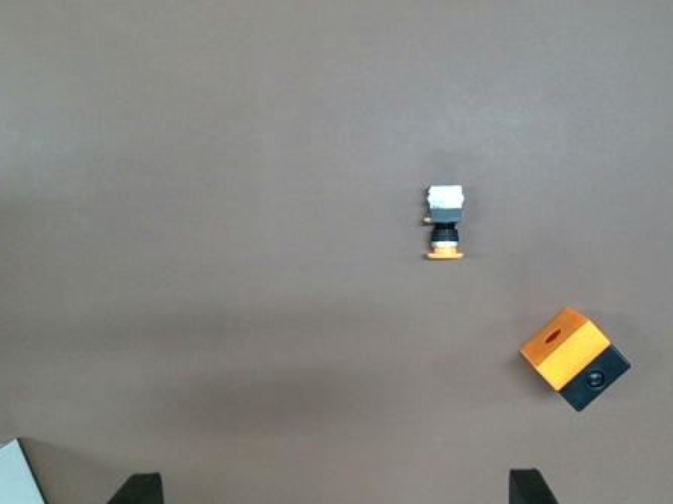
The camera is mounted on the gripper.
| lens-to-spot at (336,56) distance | 63.0 centimeters |
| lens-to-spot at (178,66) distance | 64.7 centimeters |
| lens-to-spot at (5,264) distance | 68.5 centimeters |
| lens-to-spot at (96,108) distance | 66.0 centimeters |
